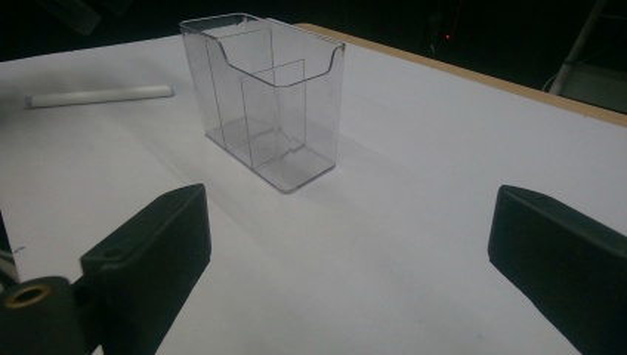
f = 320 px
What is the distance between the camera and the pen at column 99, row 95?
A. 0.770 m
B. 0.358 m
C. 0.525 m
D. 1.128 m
B. 0.358 m
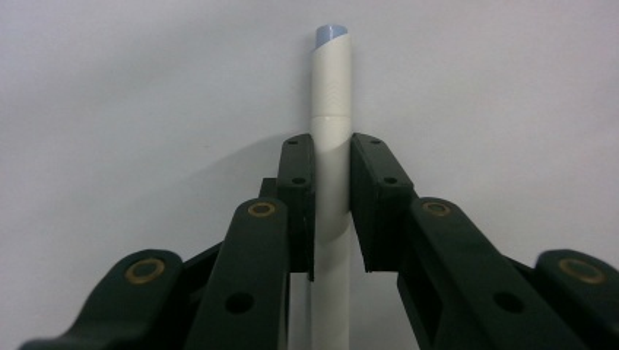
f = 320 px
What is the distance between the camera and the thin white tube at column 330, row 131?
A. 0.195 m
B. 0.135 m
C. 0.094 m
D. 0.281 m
C. 0.094 m
